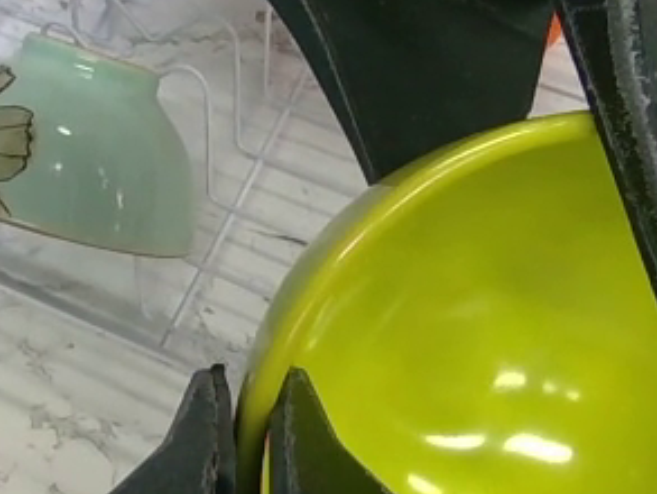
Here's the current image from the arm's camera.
The spot at [391, 328] appears at a camera distance of 17.2 cm.
For the spot at [45, 144] versus the spot at [550, 403], the deeper object is the spot at [45, 144].
Along the camera's viewing axis, the spot at [341, 66] is 18.3 cm out.
distance from the spot at [66, 261] to the spot at [341, 66] is roughly 26.9 cm
